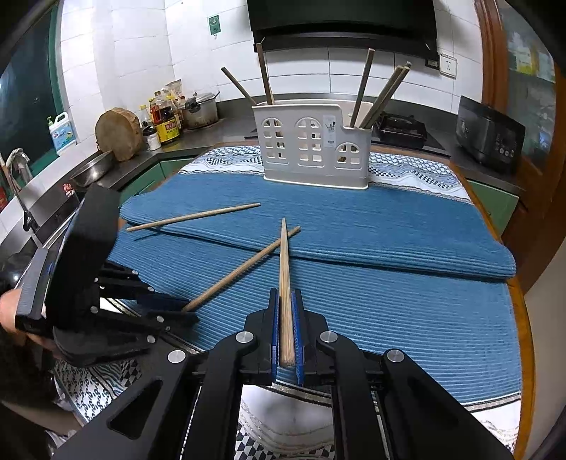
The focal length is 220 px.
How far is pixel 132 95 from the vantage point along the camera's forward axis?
2.544 feet

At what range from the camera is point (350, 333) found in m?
0.183

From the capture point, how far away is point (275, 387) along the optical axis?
0.503 ft

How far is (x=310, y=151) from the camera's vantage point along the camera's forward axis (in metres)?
0.327

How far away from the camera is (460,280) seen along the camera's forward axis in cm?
19.8

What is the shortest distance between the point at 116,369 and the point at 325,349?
0.234m

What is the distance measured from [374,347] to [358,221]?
0.564 ft

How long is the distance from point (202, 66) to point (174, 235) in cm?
125.0

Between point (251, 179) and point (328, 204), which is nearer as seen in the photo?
point (328, 204)

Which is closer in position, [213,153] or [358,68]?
[213,153]

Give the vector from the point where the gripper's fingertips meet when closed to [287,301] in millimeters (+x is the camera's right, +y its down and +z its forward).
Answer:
(2, -1, -6)

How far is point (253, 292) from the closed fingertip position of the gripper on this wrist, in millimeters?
108

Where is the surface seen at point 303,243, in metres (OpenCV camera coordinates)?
(0.026, 0.003, 0.264)

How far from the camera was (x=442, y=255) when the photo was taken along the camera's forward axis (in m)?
0.211

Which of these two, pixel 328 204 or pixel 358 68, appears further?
pixel 358 68

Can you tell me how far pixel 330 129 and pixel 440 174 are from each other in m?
0.297

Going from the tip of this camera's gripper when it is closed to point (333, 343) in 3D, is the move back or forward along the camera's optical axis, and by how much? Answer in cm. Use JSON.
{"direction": "back", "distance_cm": 5.4}

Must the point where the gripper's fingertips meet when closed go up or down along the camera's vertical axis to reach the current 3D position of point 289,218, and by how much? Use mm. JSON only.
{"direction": "up", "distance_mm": 69}

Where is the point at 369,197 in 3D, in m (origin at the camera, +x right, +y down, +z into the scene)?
(0.141, -0.070, 0.327)

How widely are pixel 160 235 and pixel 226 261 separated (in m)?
0.149

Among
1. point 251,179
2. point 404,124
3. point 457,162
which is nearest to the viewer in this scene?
point 251,179

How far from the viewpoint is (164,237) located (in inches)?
12.59

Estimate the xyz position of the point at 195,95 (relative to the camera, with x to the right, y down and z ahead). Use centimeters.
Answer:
(-50.5, -85.1, 98.8)

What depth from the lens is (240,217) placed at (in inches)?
12.53

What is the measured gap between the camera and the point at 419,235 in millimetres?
248

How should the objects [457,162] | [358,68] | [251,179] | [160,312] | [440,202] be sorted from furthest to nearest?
[358,68]
[457,162]
[251,179]
[440,202]
[160,312]

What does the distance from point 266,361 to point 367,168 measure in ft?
1.096
